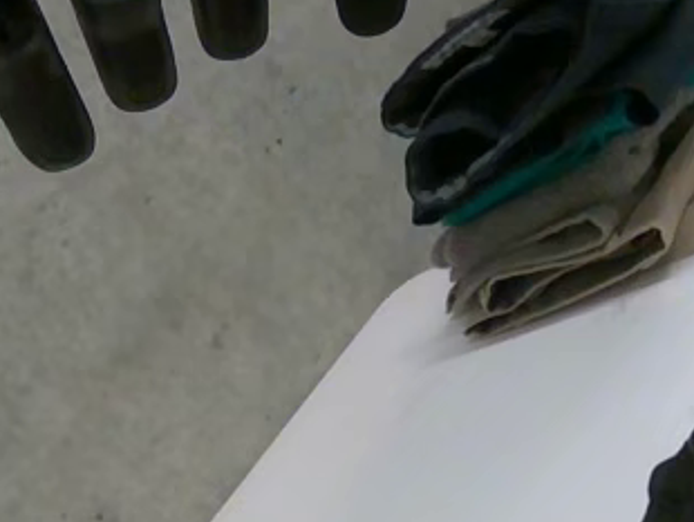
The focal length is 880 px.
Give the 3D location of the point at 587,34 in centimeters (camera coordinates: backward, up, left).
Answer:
(-50.5, 12.8, -13.7)

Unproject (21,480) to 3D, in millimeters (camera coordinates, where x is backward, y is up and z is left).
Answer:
(-681, -171, 252)

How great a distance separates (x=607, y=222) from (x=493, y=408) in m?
0.144

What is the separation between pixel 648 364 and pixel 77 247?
1.640 ft

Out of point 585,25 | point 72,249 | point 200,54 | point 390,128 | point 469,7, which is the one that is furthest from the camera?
point 469,7

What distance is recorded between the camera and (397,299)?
0.971m

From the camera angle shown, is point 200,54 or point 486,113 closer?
point 486,113

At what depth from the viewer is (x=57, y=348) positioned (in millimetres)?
737

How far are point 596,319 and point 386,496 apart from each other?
187 millimetres

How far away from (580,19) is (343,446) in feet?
1.224

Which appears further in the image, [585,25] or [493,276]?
[493,276]

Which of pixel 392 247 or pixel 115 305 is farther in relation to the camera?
pixel 392 247

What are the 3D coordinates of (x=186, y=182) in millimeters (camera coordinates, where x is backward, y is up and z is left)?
(-879, 75, 155)

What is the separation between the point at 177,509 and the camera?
757 mm

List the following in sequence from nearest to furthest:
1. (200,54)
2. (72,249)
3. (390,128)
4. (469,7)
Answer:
(390,128), (72,249), (200,54), (469,7)

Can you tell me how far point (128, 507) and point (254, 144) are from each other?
407mm

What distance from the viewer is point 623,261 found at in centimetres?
60.0

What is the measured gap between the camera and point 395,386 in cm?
74.1

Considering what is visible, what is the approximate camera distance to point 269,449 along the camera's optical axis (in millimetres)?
833

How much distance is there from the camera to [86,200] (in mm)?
800

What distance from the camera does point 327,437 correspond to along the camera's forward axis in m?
0.746

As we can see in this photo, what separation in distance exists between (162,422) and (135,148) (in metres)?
0.261

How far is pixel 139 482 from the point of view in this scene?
74.3 cm
